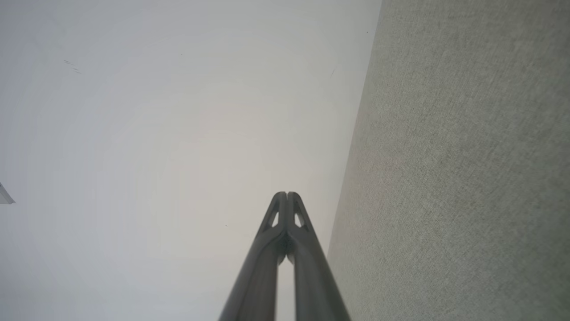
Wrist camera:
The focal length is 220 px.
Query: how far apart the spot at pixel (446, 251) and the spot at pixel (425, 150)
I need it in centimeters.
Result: 8 cm.
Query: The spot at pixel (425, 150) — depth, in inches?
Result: 8 in.
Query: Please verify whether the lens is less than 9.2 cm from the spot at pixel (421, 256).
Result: No.
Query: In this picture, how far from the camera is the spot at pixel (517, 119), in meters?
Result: 0.11 m.
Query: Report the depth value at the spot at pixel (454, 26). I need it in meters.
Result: 0.16 m.
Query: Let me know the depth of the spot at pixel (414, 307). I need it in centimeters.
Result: 21 cm.
